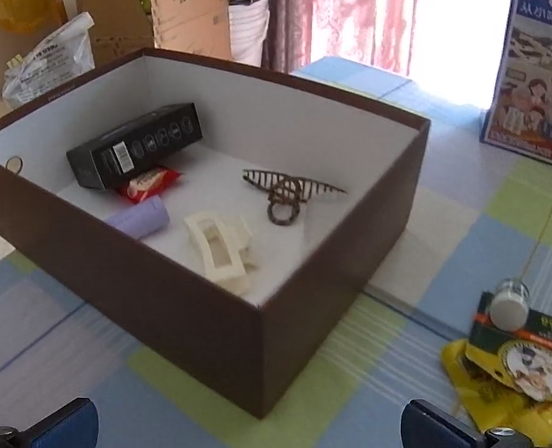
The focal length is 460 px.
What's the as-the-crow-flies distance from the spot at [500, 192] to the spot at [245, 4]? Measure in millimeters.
about 1217 mm
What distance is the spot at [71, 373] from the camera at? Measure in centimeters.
about 30.3 cm
